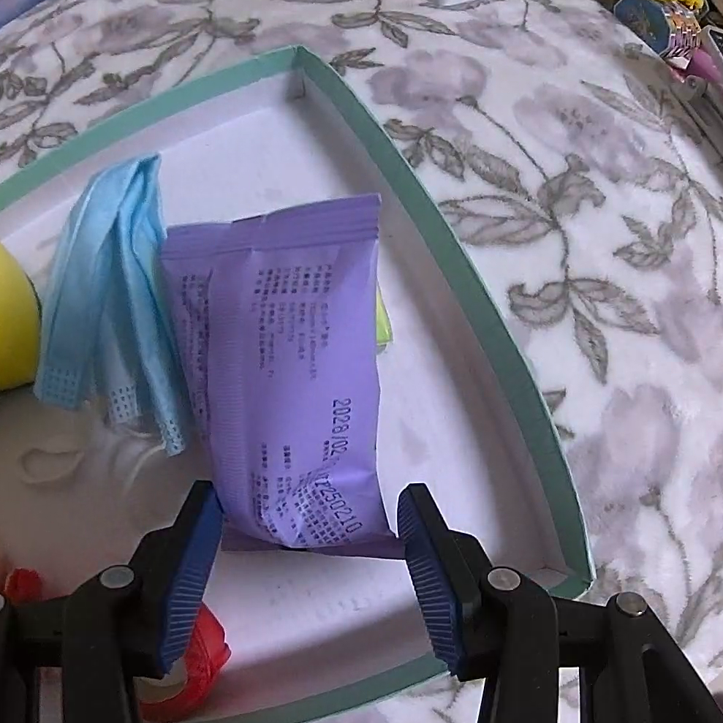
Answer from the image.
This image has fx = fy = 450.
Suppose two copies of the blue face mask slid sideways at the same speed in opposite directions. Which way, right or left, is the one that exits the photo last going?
right
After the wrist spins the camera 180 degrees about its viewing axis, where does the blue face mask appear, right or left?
right
